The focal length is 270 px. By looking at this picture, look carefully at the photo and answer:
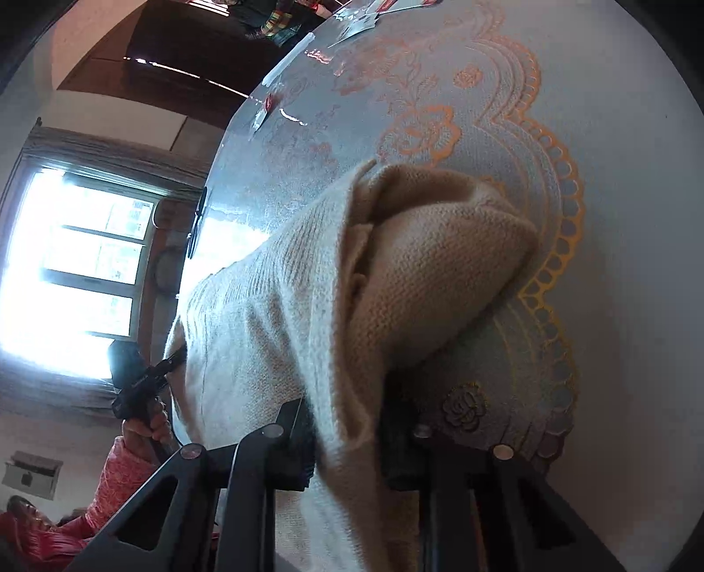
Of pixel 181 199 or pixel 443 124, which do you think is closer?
pixel 443 124

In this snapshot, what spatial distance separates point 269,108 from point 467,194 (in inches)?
15.60

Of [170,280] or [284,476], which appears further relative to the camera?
[170,280]

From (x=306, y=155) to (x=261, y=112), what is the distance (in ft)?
0.924

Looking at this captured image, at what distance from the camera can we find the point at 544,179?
7.2 cm

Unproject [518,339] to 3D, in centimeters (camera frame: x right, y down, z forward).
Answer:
(5.8, 1.0, 7.8)

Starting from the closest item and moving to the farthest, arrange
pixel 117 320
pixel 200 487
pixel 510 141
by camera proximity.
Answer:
pixel 200 487 < pixel 510 141 < pixel 117 320

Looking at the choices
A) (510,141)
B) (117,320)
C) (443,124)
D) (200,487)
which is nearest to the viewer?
(200,487)

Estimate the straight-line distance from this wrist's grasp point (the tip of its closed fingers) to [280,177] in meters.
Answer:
0.199

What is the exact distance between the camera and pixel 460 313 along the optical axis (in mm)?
91

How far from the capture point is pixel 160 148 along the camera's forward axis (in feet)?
6.033

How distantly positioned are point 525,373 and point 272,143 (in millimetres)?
327

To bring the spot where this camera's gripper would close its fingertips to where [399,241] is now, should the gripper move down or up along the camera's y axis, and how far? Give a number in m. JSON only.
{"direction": "up", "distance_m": 0.060}

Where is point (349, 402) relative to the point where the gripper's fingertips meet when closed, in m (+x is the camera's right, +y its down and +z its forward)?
(0.000, -0.007, -0.045)

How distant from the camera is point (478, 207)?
0.084m

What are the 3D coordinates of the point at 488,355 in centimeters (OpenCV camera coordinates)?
(5.0, 1.6, 8.5)

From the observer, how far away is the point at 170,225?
2.078 meters

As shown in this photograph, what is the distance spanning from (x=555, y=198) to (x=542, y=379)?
0.063m

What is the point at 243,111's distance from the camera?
1.660ft

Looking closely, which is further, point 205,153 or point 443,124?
point 205,153

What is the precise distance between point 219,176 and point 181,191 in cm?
222.1

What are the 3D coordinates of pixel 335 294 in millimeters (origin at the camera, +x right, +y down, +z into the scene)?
(-3, -5, 93)

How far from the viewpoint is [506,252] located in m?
0.080

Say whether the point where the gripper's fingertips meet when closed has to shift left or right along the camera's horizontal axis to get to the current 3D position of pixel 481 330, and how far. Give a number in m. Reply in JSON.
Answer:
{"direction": "right", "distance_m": 0.048}

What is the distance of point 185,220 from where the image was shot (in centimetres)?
216.7

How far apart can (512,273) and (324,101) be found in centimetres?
22.9

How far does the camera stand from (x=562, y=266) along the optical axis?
0.221 ft
